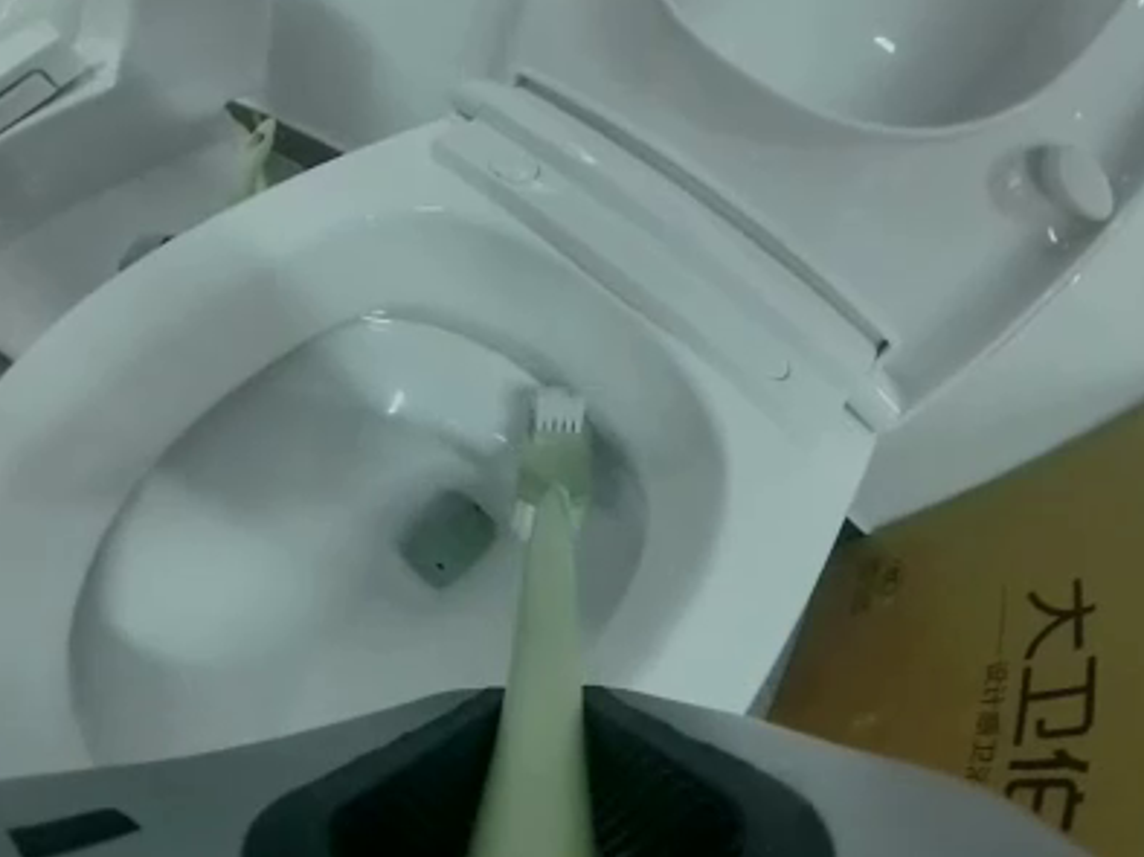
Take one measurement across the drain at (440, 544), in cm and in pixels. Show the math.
Real span ≈ 8.9 cm
Endpoints: (415, 574), (476, 504)
Span in pixels = √((476 − 415)² + (574 − 504)²) = 93 px
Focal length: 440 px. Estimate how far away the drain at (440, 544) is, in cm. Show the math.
Depth = focal length × real span ÷ span in pixels = 440 × 8.9 ÷ 93 = 42.1 cm
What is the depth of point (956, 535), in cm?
46.9
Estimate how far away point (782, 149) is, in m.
0.19
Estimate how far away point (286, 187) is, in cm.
20.2
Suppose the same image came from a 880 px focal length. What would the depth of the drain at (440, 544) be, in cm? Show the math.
Depth = focal length × real span ÷ span in pixels = 880 × 8.9 ÷ 93 = 84.2 cm
